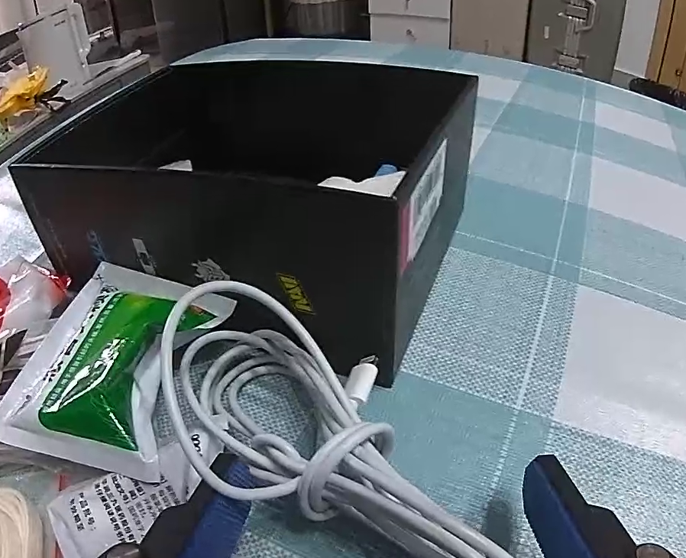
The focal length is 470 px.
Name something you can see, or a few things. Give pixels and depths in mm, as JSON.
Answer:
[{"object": "worktop", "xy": [632, 290], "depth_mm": 189}]

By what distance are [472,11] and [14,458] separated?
6.324 ft

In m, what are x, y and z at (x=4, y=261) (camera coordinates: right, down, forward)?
(-0.218, -0.020, 0.244)

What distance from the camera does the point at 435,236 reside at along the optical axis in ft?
0.56

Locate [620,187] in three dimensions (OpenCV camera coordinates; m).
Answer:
(0.175, -0.065, 0.261)

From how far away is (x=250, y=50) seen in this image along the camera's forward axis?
56.0 centimetres

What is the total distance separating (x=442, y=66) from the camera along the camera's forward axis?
45.0 cm

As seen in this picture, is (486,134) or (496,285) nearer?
(496,285)

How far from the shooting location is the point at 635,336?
0.550ft

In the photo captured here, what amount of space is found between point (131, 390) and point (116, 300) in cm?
4.4

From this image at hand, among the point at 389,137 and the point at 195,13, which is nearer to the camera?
the point at 389,137

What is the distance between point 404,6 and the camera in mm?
1689

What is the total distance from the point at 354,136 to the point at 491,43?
1741mm

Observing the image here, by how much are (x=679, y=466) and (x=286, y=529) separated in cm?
13.4

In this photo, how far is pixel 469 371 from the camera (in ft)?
0.53

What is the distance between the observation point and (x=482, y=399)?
15.2cm

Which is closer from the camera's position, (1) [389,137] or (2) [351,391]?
(2) [351,391]

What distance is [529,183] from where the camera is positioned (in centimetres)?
26.2
